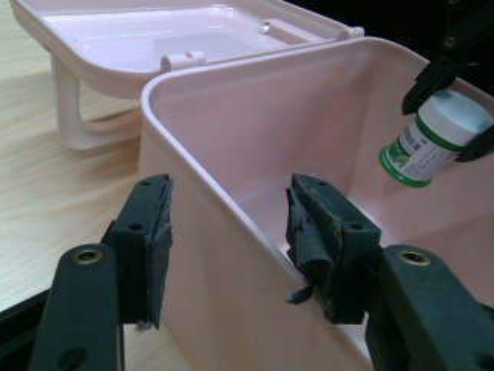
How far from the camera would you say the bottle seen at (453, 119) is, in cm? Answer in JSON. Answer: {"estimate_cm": 19.6}
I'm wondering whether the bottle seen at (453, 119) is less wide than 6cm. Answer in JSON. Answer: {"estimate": true}
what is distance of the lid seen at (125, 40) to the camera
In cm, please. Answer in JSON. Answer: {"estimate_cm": 25.5}
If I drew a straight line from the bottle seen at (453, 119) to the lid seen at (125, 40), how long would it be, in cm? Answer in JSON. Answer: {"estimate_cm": 22.6}
